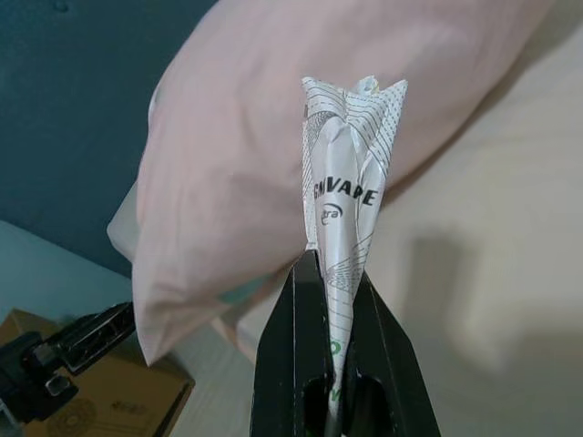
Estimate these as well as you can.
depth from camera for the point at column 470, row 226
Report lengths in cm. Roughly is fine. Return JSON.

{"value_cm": 24}

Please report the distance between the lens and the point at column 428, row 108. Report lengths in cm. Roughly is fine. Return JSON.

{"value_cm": 23}

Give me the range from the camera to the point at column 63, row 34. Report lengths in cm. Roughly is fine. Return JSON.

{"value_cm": 85}

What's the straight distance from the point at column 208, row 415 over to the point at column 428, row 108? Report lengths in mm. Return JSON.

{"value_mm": 984}

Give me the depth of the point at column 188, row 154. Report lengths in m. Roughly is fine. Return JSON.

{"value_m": 0.25}

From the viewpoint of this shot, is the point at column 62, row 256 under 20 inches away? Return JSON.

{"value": false}

